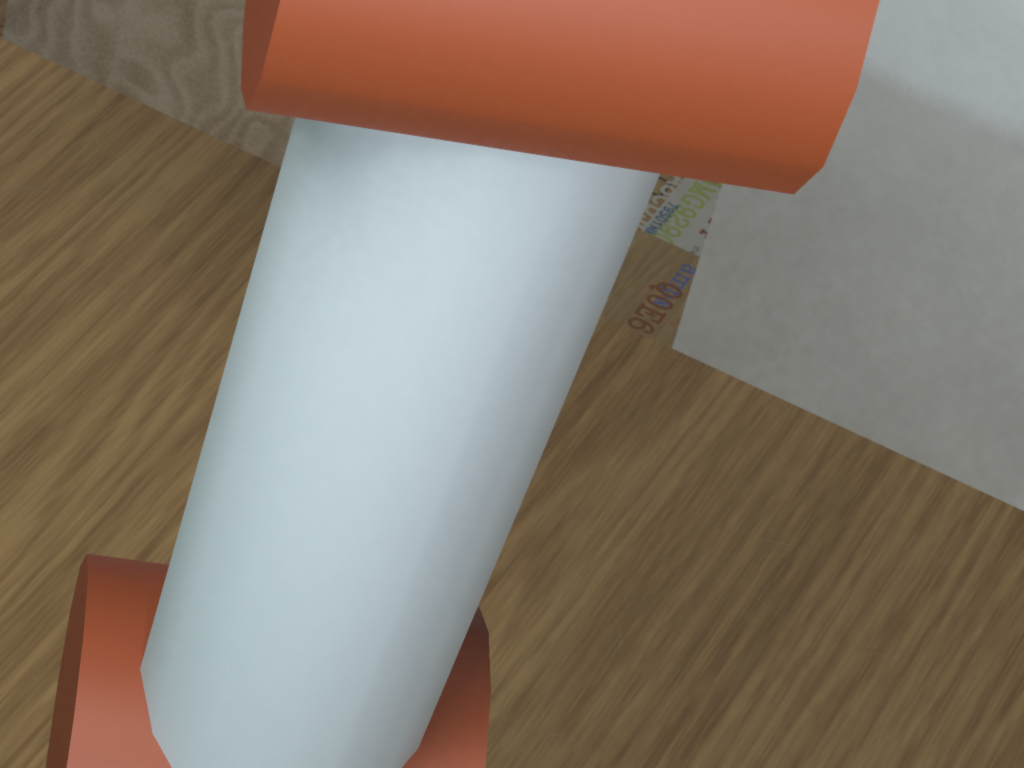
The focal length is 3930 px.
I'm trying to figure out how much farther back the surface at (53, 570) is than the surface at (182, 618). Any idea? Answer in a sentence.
It's 1.3 ft deeper.
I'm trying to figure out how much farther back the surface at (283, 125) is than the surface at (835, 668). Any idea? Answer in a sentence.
It's 4.1 ft deeper.
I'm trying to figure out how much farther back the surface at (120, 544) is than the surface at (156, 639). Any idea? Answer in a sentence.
It's 1.2 ft deeper.
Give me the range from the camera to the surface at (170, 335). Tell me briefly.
Roughly 4.5 ft from the viewpoint.
